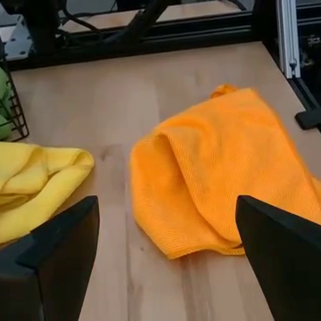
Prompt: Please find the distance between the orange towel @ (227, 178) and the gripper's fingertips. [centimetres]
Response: 19.3

